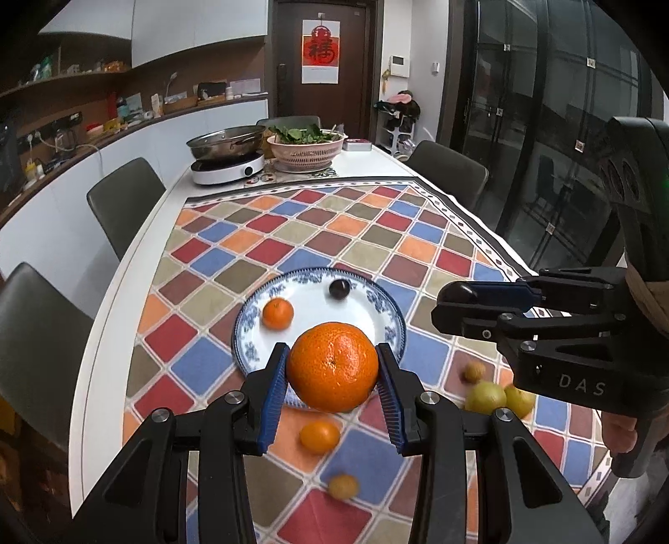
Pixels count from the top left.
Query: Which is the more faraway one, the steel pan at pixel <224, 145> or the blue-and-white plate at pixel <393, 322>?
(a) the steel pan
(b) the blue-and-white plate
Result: a
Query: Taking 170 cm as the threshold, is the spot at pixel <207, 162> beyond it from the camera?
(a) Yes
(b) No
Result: b
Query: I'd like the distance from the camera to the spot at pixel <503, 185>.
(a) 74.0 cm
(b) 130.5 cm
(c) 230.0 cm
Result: b
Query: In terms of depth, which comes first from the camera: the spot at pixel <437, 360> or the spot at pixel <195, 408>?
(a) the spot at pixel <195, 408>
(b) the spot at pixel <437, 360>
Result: a
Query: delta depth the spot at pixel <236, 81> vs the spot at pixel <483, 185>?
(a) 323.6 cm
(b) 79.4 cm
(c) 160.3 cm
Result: b
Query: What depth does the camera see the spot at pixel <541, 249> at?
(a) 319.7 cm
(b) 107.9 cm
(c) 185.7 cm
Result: b
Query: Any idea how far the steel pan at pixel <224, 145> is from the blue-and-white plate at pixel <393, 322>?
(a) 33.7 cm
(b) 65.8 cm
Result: b
